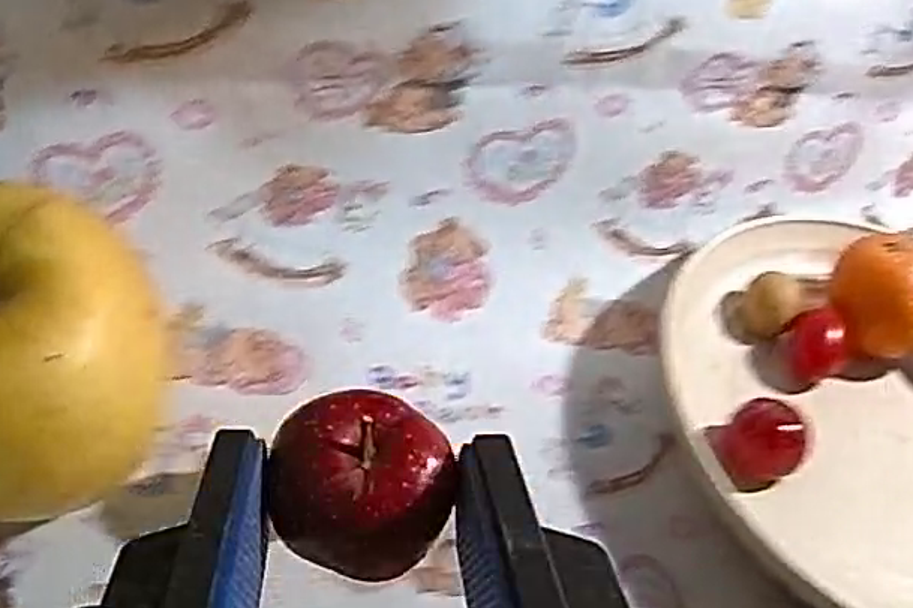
A point one quarter of the way from the big yellow apple at (5, 346) toward the small dark red apple at (365, 481) lies on which side of the big yellow apple at (5, 346), left or right?
1. right
2. left
1
Suppose the small dark red apple at (365, 481) is moved to where the big yellow apple at (5, 346) now sits. Which way does it go in the image, right or left?
1. left
2. right
1
